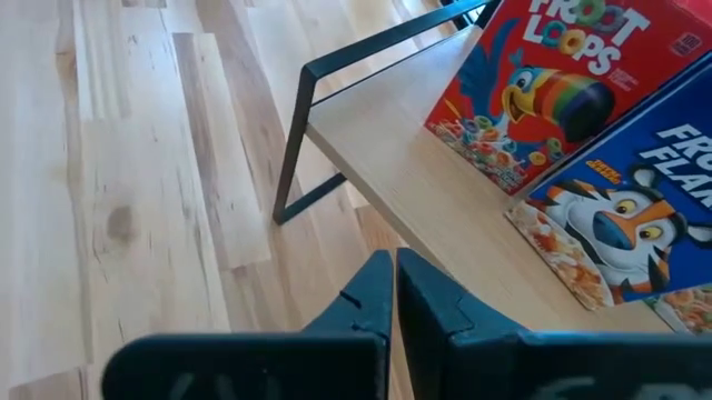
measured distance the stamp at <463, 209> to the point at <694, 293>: Not in this picture
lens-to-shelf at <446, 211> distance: 207 mm
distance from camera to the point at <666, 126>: 137 mm
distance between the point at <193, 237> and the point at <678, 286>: 317 mm
